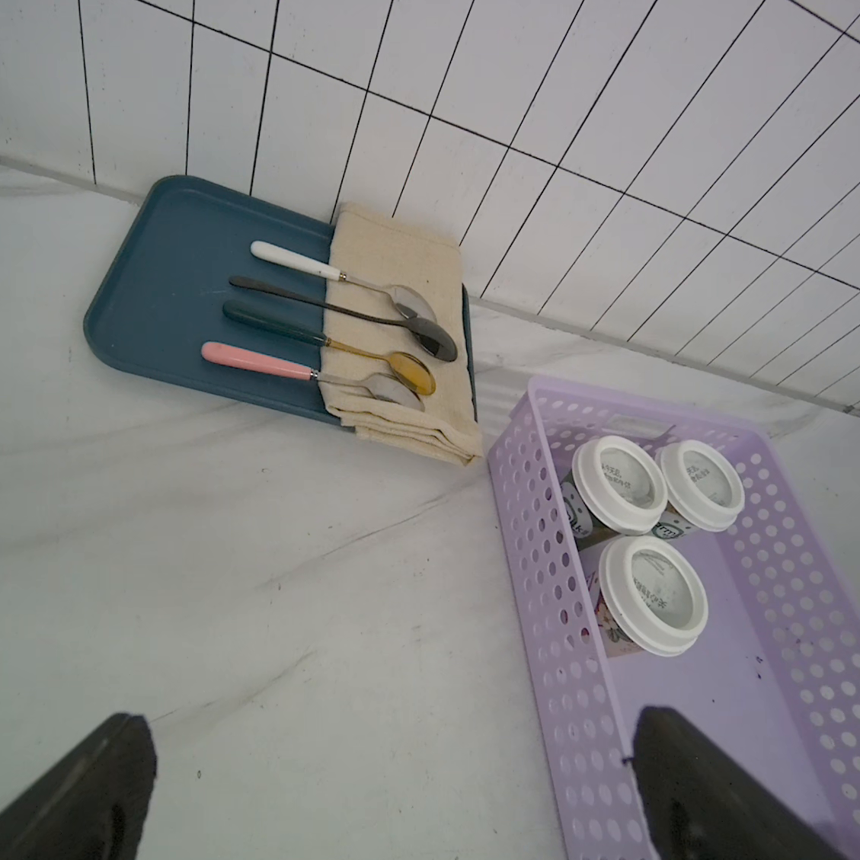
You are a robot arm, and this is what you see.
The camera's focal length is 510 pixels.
fingertip plane to the yogurt cup seen at (705, 489) - 0.283 metres
lateral correction for the yogurt cup seen at (705, 489) - right by 0.262 metres
the dark blue tray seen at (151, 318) side relative to gripper (left/right) - left
